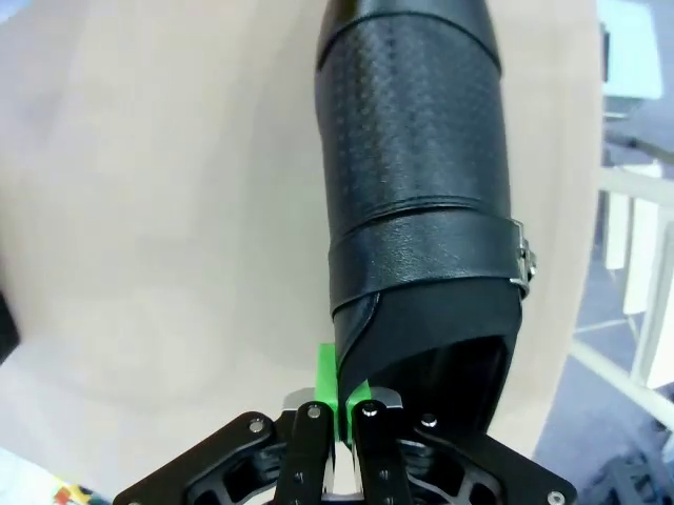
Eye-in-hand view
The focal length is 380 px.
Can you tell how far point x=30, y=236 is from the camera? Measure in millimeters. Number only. 254
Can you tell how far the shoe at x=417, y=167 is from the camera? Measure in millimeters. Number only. 107
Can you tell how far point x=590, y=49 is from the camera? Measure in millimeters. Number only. 163
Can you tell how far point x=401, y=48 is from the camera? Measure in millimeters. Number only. 110
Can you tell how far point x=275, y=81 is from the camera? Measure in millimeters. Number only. 193
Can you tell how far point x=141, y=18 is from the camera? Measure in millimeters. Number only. 182
